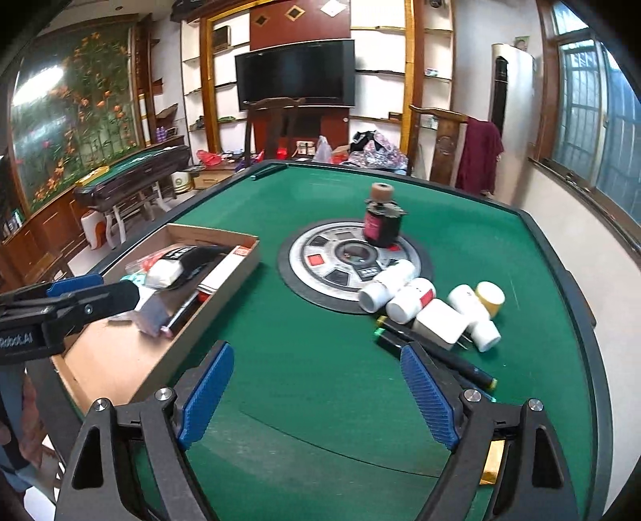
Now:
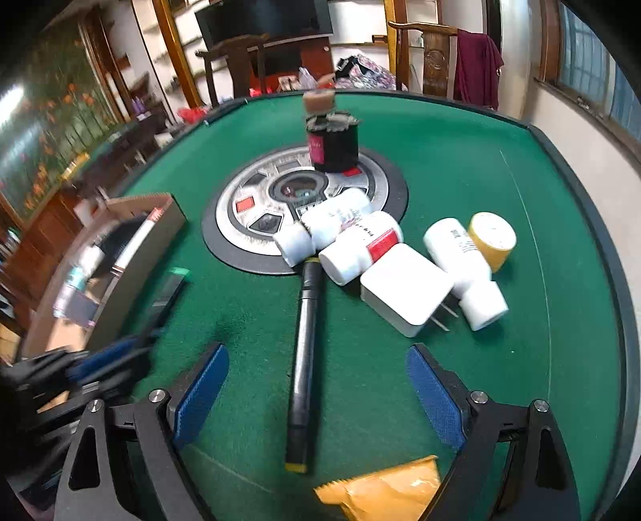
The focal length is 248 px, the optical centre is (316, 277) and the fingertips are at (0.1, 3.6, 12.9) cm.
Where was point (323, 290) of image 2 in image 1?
[387, 326]
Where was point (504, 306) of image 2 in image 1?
[498, 336]
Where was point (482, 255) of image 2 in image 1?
[484, 306]
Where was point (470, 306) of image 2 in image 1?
[477, 337]
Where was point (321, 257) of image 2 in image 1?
[391, 304]
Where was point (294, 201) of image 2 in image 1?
[355, 264]
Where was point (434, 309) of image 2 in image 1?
[458, 337]
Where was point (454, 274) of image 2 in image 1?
[469, 317]
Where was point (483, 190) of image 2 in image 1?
[482, 266]
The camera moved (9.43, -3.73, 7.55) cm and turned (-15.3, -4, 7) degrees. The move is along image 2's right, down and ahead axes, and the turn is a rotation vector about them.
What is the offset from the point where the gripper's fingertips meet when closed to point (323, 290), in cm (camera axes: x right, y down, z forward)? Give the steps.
Same point in image 1: (387, 326)
Lens distortion: small
With the camera's turn undone = (387, 326) rotated by (15.3, 4, -7) degrees = (407, 249)
Disparity in x = 407 - 323 = 84 px
Pixels from centre = 407 - 316 = 91 px
Depth = (focal length * move right - pixels from centre * move ahead) / disparity = (248 * 9.43 - 91 * 7.55) / 84 = (2338.64 - 687.05) / 84 = 1651.59 / 84 = 19.7 cm
Right of the camera = (x - centre x) * depth / focal length = (323 - 316) * 19.7 / 248 = 0.6 cm
Down from the camera = (y - centre y) * depth / focal length = (290 - 277) * 19.7 / 248 = 1.0 cm
From the fingertips = (right, down, depth) - fingertips = (0.6, 1.0, 19.7) - (0.1, 3.6, 12.9) = (0.5, -2.6, 6.8) cm
Is that point where the fingertips would close? no
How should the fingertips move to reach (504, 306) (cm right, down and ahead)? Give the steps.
Same point in image 1: (498, 336)
Lens distortion: too large to triangulate
Estimated depth ≈ 12.7 cm
Right of the camera ≈ 12.3 cm
Down from the camera ≈ 1.9 cm
From the fingertips = (right, down, depth) - fingertips = (12.3, 1.9, 12.7) - (0.1, 3.6, 12.9) = (12.2, -1.7, -0.2) cm
Is that point where the fingertips would close? no
